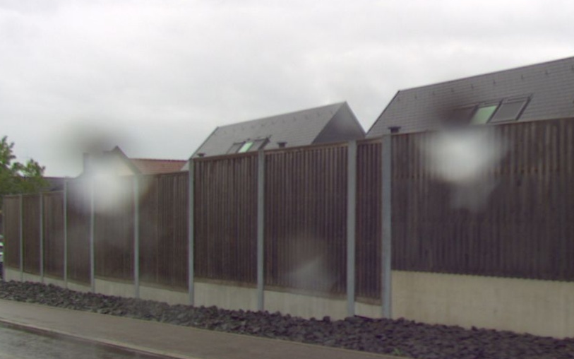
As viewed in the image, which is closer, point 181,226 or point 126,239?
point 181,226

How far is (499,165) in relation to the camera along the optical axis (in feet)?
29.6

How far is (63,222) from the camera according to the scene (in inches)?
816

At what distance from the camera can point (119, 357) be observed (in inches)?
672

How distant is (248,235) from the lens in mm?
13275

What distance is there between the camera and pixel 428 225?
9.85 meters

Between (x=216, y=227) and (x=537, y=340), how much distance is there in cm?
745

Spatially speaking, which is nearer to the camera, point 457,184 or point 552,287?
point 552,287

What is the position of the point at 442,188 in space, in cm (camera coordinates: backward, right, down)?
(-967, 218, 12)

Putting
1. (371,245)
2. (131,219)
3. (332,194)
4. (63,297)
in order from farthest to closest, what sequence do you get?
(63,297) → (131,219) → (332,194) → (371,245)

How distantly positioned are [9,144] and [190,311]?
64489 millimetres

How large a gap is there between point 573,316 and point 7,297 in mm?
15808

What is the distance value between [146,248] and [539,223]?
10.1 meters

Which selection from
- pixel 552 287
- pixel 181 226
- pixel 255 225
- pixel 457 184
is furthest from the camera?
pixel 181 226

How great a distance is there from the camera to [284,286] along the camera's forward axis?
40.6ft

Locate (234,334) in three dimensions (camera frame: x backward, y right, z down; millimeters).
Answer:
(-10563, -773, 2247)

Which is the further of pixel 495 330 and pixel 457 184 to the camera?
pixel 457 184

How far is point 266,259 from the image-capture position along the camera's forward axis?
12819 millimetres

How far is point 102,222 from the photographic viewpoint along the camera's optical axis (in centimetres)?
1829

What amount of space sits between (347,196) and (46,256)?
45.0ft

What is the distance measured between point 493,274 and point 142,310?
301 inches

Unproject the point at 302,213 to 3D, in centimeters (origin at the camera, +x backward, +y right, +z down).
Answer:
(-1217, 29, 58)

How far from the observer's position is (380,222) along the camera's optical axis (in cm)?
1049
